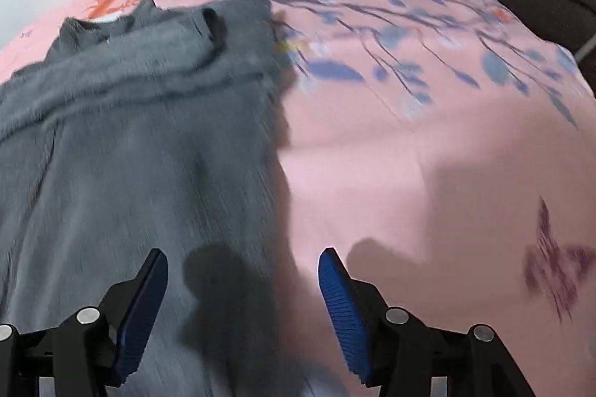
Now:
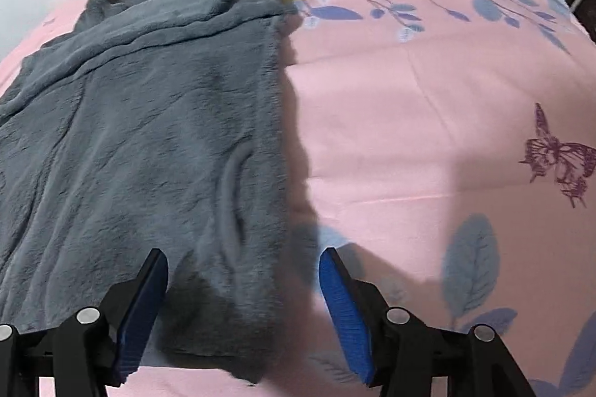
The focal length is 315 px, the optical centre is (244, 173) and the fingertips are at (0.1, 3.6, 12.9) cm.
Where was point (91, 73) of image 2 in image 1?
[61, 126]
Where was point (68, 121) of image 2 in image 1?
[37, 185]
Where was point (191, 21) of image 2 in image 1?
[172, 74]
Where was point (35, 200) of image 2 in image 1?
[9, 283]
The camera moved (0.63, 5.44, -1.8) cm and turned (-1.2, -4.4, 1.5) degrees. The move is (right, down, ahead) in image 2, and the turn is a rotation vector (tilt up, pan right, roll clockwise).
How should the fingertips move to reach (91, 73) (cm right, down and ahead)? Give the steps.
Same point in image 1: (61, 126)
Lens distortion: too large to triangulate
Depth ≈ 27.2 cm
Right of the camera ≈ -15.1 cm
Down from the camera ≈ -9.9 cm
Offset = (right, down, depth) - fingertips = (-15.1, -9.9, 27.2) - (0.1, 3.6, 12.9) = (-15.2, -13.5, 14.3) cm
Between the fingers? no
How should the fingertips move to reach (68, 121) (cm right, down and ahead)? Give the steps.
Same point in image 1: (37, 185)
Lens distortion: too large to triangulate
Depth ≈ 23.3 cm
Right of the camera ≈ -14.9 cm
Down from the camera ≈ -4.4 cm
Offset = (right, down, depth) - fingertips = (-14.9, -4.4, 23.3) - (0.1, 3.6, 12.9) = (-15.0, -8.0, 10.4) cm
Between the fingers? no
